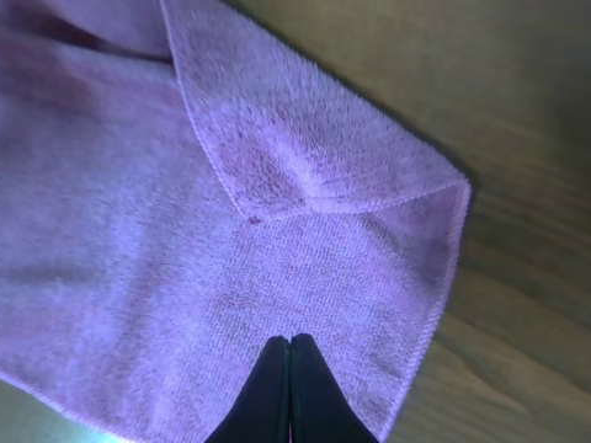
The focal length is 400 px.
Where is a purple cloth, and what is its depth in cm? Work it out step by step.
Location: (169, 207)
Endpoints: (82, 421), (259, 28)
Span in pixels = sqrt((259 - 82)^2 + (421 - 28)^2) = 431 px
Physical span ≈ 22.6 cm
Depth = focal length * physical span / span in pixels = 400 * 22.6 / 431 = 21.0 cm
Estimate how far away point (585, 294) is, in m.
0.18
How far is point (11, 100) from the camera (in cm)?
23.2
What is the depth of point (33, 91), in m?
0.23
